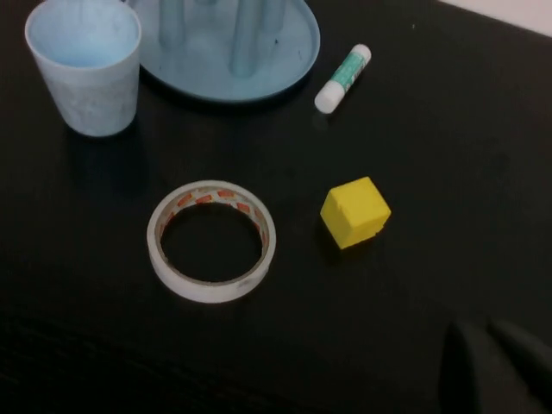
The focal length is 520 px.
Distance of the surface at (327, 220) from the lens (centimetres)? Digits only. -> 44.7
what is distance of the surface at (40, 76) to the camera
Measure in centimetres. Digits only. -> 48.5
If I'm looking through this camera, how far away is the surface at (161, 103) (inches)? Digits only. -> 19.5
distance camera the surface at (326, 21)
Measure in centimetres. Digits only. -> 60.4
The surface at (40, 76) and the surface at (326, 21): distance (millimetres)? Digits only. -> 315
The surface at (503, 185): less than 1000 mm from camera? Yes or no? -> yes
